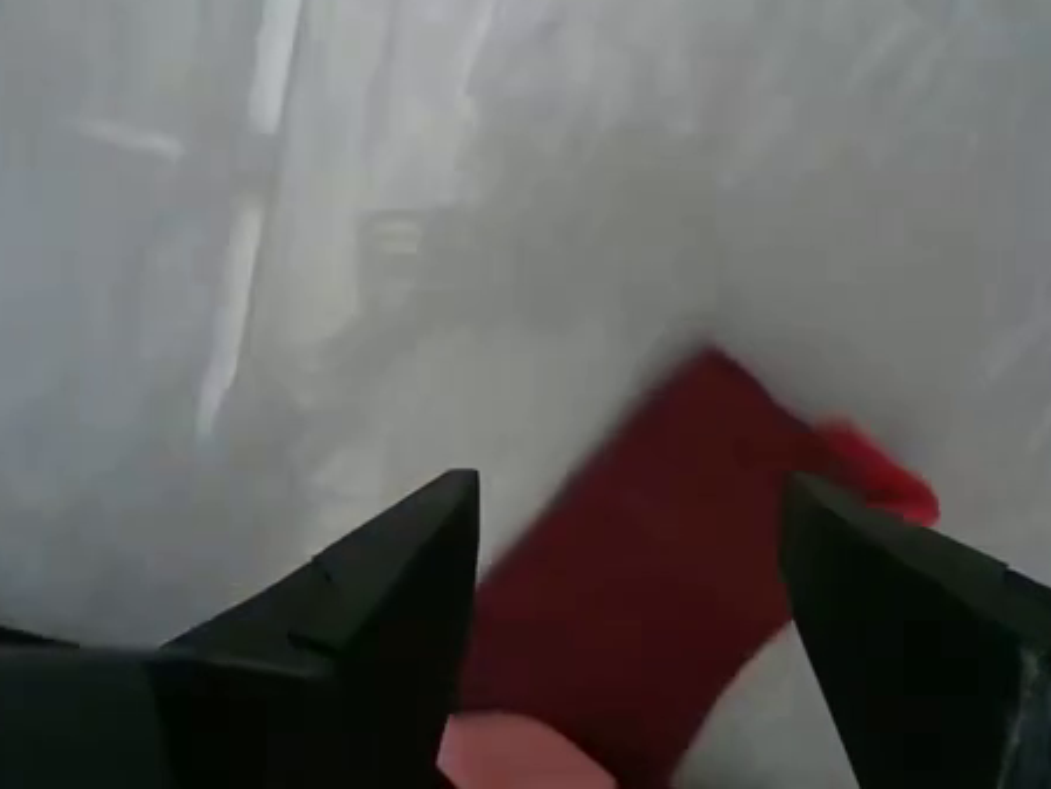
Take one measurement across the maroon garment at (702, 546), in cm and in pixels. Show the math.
Actual size: about 11.3 cm
Opposite edges: (531, 718), (829, 420)
Size in the image = sqrt((829 - 531)^2 + (718 - 420)^2) = 421 px
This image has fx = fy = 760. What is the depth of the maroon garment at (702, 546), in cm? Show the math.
Distance = focal length * actual size / size in the image = 760 * 11.3 / 421 = 20.4 cm
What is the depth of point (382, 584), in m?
0.069
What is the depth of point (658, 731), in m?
0.214
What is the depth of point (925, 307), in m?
0.189
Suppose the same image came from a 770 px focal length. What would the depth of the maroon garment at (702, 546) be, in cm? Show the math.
Distance = focal length * actual size / size in the image = 770 * 11.3 / 421 = 20.7 cm
